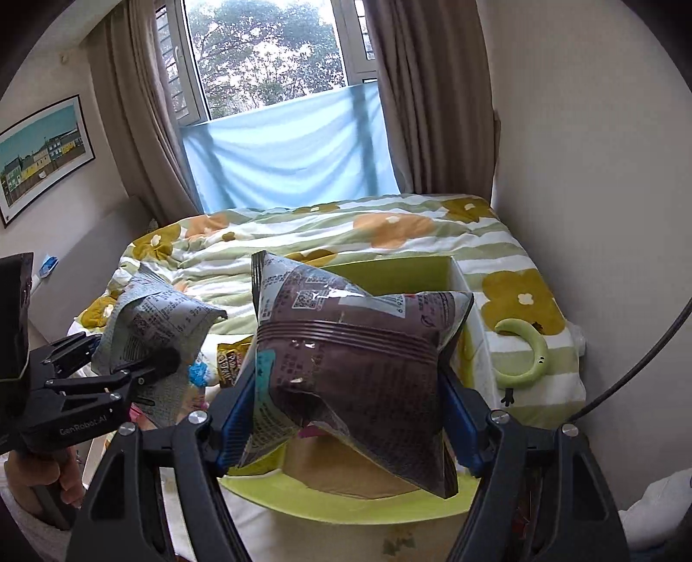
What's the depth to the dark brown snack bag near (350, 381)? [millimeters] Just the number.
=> 83
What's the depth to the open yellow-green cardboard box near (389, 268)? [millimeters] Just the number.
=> 370
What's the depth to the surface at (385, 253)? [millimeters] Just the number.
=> 896
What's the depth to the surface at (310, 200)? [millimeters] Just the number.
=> 1525
